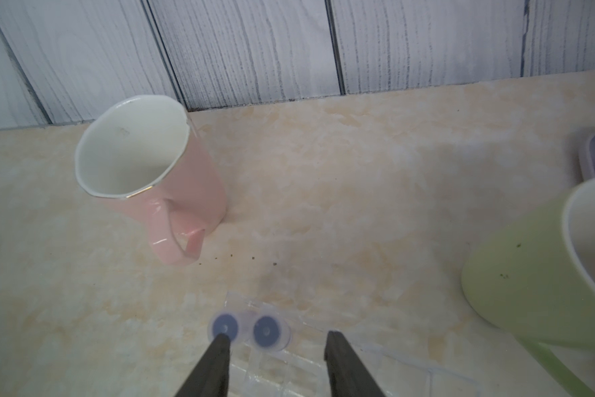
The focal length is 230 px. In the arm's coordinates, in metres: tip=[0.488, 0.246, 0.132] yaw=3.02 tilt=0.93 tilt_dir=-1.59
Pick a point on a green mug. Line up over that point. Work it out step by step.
Green mug: pixel (531, 276)
Where the gripper would land: (282, 337)
Offset right in the picture ≈ 0.137 m
Offset up in the picture ≈ 0.030 m
Picture right, in the arm's axes = (cos(yaw), sin(yaw)) = (cos(3.02), sin(3.02)) = (-0.993, 0.121)
Picture up, in the arm's axes = (-sin(yaw), cos(yaw)) = (-0.121, -0.993)
Move = offset right × picture right + offset up × picture up = 0.137 × (-0.993, 0.121) + 0.030 × (-0.121, -0.993) = (-0.140, -0.013) m
New position = tip + move = (0.488, 0.246) + (-0.140, -0.013) = (0.348, 0.233) m
Length of the move = √((-0.140)² + (-0.013)²) = 0.141 m
Lined up already (within 0.02 m)? 0.141 ≥ 0.02, so no
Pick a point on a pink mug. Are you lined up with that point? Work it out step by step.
Pink mug: pixel (143, 160)
Where the gripper would land: (282, 337)
Offset right in the picture ≈ -0.121 m
Offset up in the picture ≈ 0.122 m
Picture right, in the arm's axes = (cos(yaw), sin(yaw)) = (cos(3.02), sin(3.02)) = (-0.993, 0.121)
Picture up, in the arm's axes = (-sin(yaw), cos(yaw)) = (-0.121, -0.993)
Move = offset right × picture right + offset up × picture up = -0.121 × (-0.993, 0.121) + 0.122 × (-0.121, -0.993) = (0.105, -0.136) m
New position = tip + move = (0.488, 0.246) + (0.105, -0.136) = (0.593, 0.110) m
Length of the move = √(0.105² + (-0.136)²) = 0.172 m
Lined up (within 0.02 m)? 0.172 ≥ 0.02, so no
